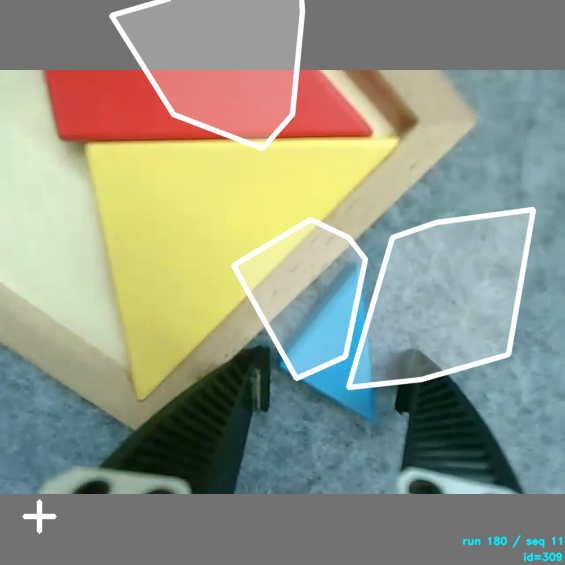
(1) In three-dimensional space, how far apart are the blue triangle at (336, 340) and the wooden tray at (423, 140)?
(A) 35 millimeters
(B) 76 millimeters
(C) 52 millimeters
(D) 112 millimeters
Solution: (C) 52 millimeters
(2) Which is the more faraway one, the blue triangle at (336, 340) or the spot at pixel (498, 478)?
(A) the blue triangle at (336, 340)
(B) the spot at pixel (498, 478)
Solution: (A) the blue triangle at (336, 340)
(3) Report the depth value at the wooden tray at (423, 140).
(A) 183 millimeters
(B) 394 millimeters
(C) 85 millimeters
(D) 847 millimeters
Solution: (C) 85 millimeters
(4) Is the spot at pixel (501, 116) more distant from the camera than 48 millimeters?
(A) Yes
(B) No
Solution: (A) Yes
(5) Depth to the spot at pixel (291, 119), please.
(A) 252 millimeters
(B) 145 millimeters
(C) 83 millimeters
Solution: (C) 83 millimeters
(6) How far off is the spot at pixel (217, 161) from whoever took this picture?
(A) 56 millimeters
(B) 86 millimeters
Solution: (B) 86 millimeters
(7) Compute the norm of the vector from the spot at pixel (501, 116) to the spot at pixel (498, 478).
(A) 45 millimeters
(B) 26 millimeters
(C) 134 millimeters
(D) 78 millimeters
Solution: (D) 78 millimeters
